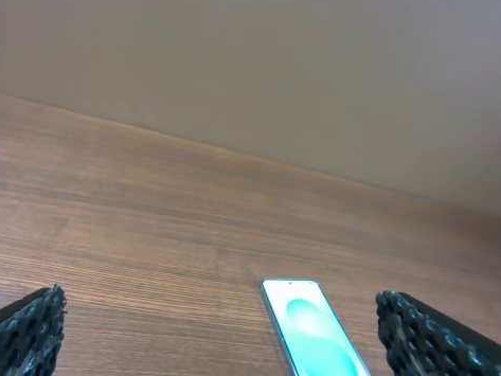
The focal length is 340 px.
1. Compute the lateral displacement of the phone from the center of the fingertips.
Right: 8.2 centimetres
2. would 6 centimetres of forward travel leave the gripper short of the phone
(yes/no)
Yes
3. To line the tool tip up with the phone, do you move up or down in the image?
Down
